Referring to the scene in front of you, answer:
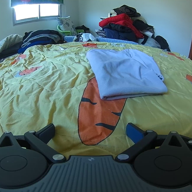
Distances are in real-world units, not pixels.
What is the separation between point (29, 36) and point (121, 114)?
761 millimetres

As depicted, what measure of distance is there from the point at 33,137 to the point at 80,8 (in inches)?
119.94

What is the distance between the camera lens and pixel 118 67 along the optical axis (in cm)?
25.7

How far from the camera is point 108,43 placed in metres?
0.627

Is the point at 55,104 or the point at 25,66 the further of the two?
the point at 25,66

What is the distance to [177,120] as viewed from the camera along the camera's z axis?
149 millimetres

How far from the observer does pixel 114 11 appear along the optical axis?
4.639ft

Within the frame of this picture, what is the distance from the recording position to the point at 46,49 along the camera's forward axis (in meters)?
0.513

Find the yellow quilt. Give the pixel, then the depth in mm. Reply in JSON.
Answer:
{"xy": [32, 91], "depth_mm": 207}

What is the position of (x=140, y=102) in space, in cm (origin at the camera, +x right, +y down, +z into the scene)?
(8.1, 1.1, 19.0)

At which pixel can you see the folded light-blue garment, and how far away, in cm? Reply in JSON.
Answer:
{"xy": [124, 73], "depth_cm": 24.0}

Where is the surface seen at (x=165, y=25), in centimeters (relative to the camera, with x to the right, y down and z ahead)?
(126.7, -128.1, 139.9)

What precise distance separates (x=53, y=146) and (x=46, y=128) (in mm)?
28

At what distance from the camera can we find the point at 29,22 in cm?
140.5

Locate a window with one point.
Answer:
(37, 11)

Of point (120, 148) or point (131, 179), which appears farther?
point (120, 148)

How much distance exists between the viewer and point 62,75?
0.267 meters

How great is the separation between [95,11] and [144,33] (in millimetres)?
1324

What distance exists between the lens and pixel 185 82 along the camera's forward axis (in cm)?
27.3

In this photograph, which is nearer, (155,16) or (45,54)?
(45,54)
